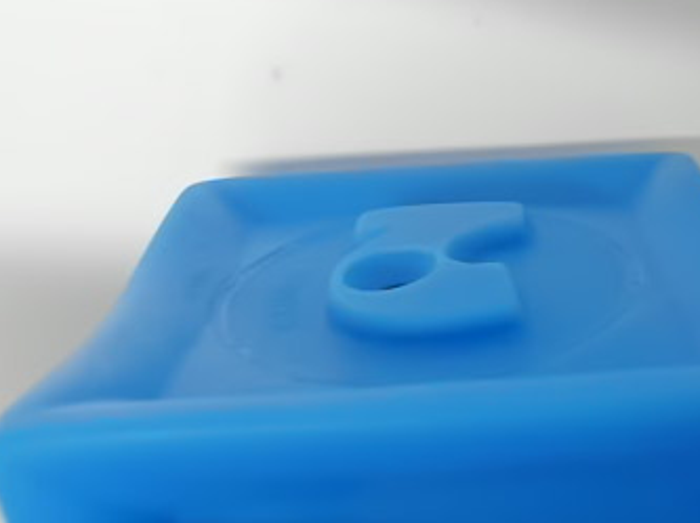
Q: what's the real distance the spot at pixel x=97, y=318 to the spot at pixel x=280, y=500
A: 0.056 m.
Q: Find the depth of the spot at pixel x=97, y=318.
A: 0.124 m.
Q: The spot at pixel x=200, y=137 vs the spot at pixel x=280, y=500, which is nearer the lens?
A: The spot at pixel x=280, y=500.
